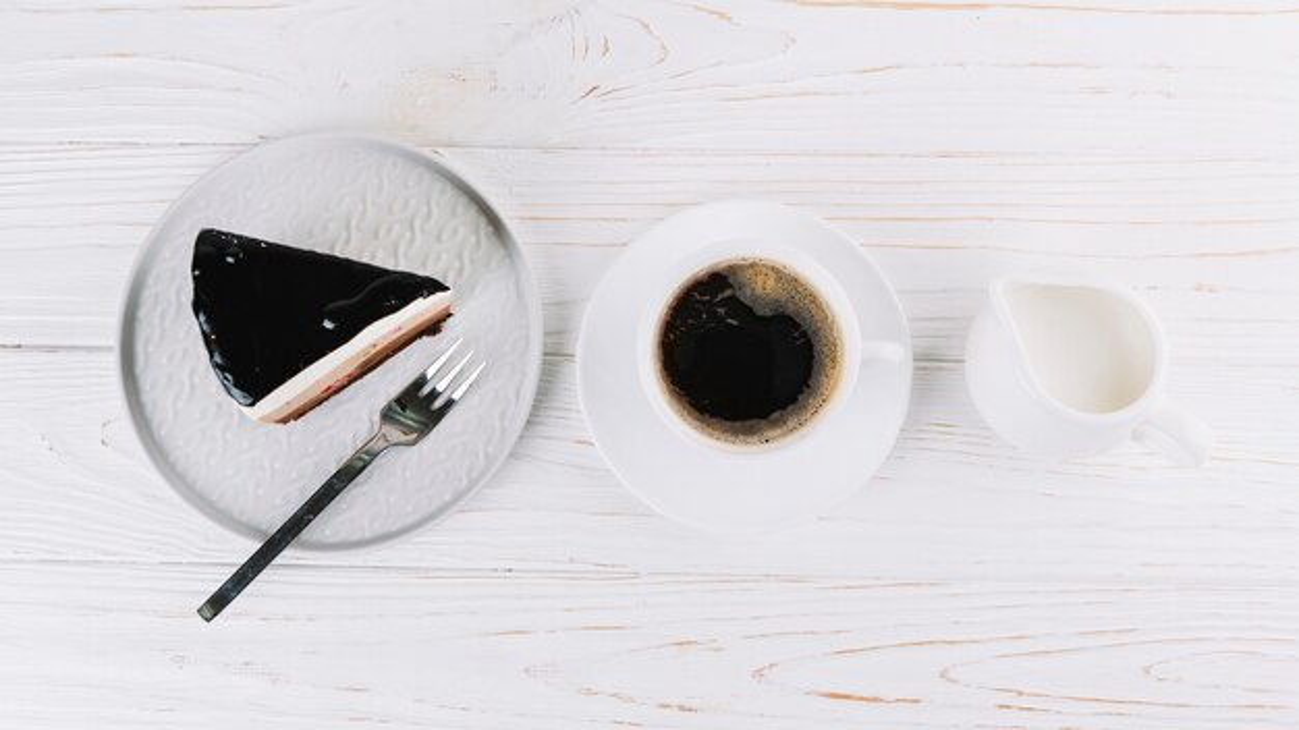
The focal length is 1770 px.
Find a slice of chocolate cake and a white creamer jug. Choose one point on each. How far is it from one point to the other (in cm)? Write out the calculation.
Slice of chocolate cake: at (301, 320), depth: about 77.9 cm
White creamer jug: at (1075, 370), depth: about 77.7 cm
Difference in the image plane: about 34.1 cm
Depth difference = 77.9 - 77.7 = 0.2 cm
Total distance = sqrt(difference in the image plane^2 + depth difference^2) = sqrt(34.1^2 + 0.2^2) = 34.1 cm
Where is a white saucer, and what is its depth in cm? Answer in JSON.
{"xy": [702, 463], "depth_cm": 79.0}
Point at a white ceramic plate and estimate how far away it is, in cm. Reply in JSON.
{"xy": [318, 442], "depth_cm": 81.0}
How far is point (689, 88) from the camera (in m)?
0.827
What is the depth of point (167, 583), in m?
0.830
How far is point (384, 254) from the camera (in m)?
0.811
